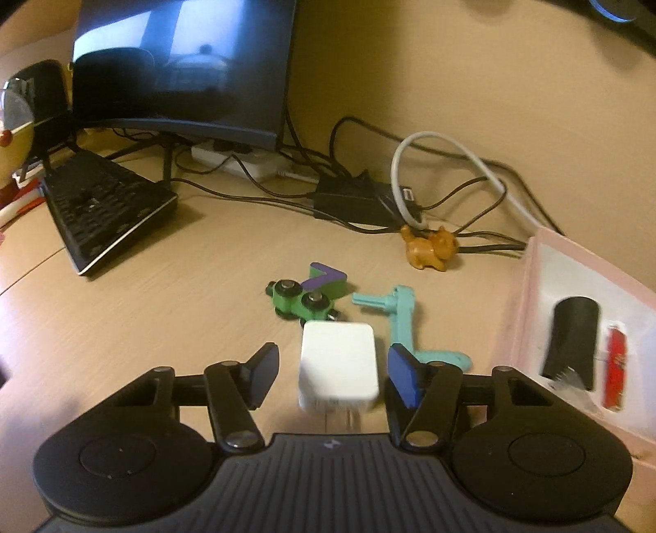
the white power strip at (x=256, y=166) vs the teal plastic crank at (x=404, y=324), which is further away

the white power strip

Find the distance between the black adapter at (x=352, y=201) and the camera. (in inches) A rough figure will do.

13 in

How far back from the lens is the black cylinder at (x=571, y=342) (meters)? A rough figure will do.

0.19 m

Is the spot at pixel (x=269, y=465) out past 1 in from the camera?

yes

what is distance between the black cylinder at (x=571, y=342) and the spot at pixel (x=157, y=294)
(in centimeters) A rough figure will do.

35 cm

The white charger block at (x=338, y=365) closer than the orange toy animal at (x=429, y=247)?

yes

